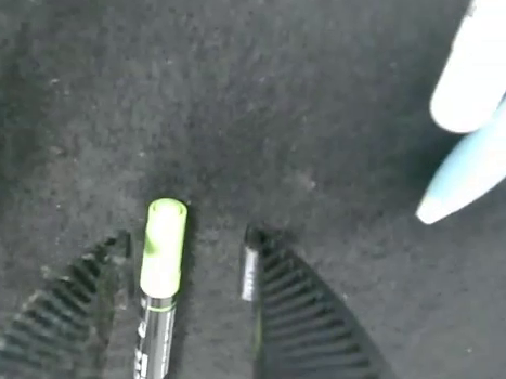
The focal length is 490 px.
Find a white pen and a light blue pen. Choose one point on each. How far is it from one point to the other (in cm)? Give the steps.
White pen: at (487, 53), depth ≈ 9.1 cm
Light blue pen: at (487, 155), depth ≈ 10.0 cm
Offset in the image plane ≈ 1.9 cm
Depth offset = 10.0 − 9.1 = 0.9 cm
Total distance = √(offset in the image plane² + depth offset²) = √(1.9² + 0.9²) = 2.1 cm
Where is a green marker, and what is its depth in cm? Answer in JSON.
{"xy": [159, 279], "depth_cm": 12.7}
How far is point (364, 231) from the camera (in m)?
0.123
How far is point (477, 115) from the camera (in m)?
0.097
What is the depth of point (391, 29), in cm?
9.7
